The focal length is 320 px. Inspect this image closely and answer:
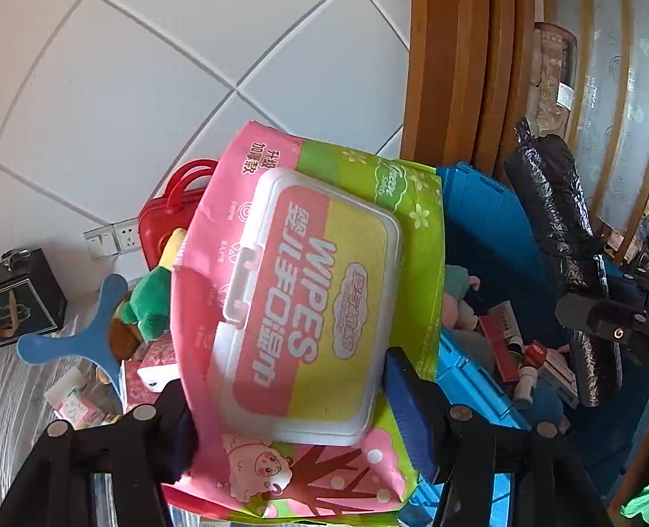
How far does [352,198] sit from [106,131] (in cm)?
66.8

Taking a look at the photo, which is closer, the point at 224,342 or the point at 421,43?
the point at 224,342

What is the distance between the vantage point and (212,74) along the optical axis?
59.3cm

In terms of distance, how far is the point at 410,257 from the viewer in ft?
0.44

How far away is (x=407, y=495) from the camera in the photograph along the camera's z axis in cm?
9.7

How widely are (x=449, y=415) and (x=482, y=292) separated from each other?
62.2cm

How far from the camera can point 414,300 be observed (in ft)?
0.43

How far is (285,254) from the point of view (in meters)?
0.11

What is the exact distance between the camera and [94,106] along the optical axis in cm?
46.9

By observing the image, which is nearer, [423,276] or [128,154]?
[423,276]

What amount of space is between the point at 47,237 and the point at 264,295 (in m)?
0.75

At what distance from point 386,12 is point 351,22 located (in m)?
0.10

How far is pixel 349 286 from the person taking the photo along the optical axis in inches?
4.45

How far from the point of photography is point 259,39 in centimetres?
57.0

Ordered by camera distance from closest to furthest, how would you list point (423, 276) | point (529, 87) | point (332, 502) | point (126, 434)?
point (126, 434)
point (332, 502)
point (423, 276)
point (529, 87)

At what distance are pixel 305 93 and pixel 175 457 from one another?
747 mm

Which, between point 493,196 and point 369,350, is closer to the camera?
point 369,350

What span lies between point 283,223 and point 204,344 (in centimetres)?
4.9

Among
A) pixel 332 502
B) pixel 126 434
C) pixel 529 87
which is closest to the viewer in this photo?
pixel 126 434

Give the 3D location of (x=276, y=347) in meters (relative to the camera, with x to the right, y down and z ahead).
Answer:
(-0.015, 0.027, 0.099)

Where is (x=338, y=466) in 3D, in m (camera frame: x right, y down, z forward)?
(0.006, 0.073, 0.097)

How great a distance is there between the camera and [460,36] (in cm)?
56.5

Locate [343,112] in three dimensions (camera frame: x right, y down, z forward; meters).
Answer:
(0.052, -0.375, 0.720)
